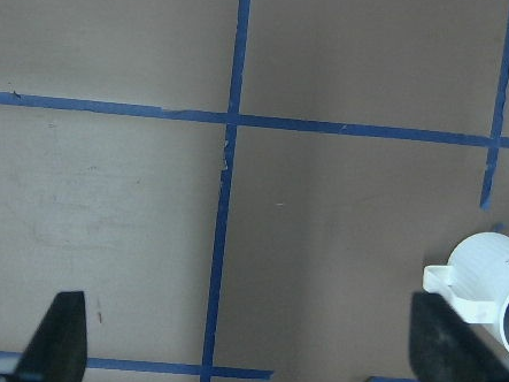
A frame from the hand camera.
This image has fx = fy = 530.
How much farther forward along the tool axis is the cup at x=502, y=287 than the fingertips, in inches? Looks like 9.4 in.
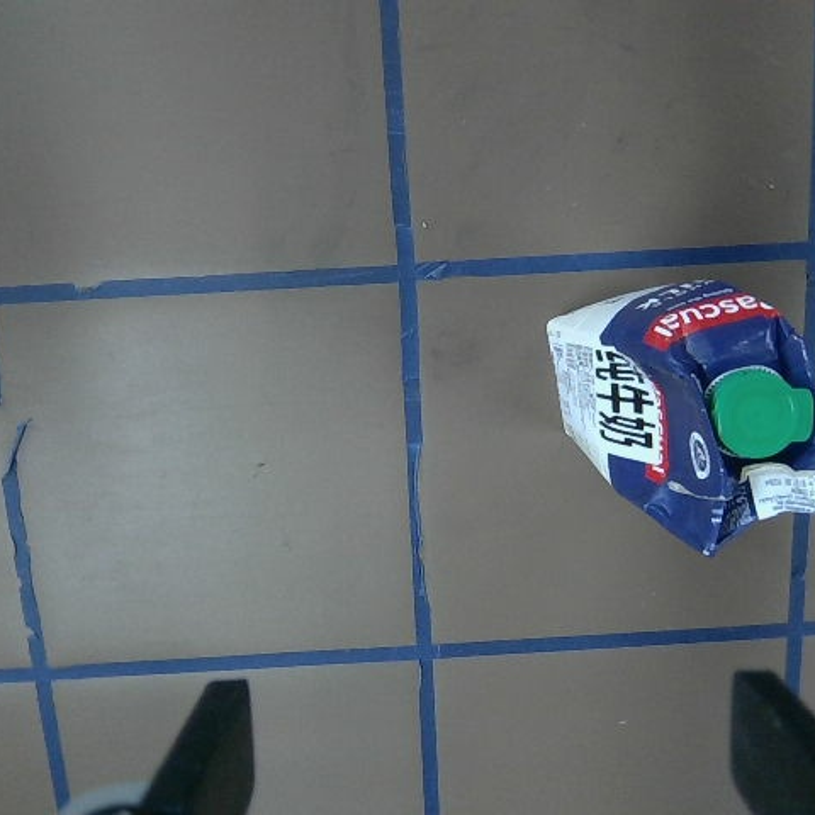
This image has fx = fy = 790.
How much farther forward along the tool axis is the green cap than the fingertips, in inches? Looks like 4.8 in.
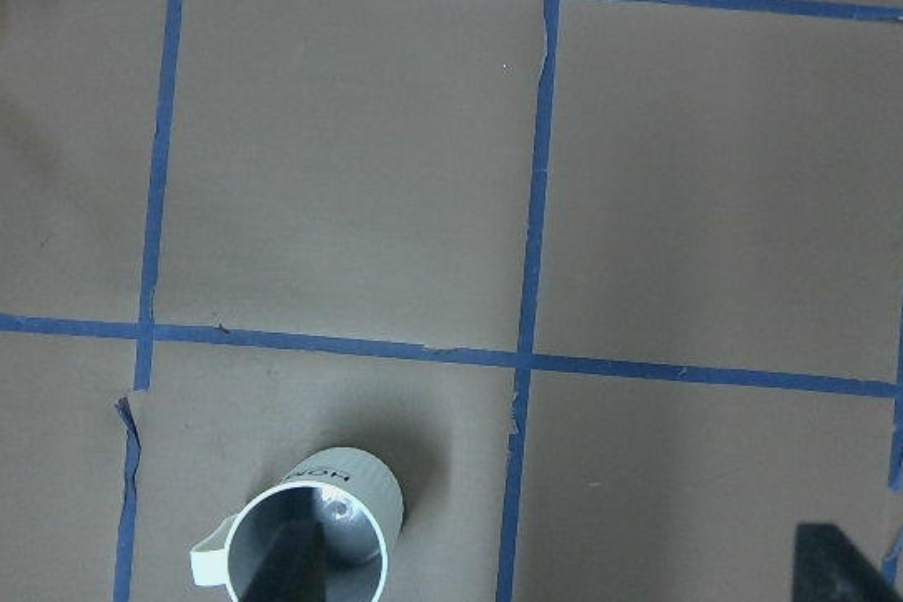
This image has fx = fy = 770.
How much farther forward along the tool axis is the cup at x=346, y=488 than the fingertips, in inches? Looks like 9.0 in.
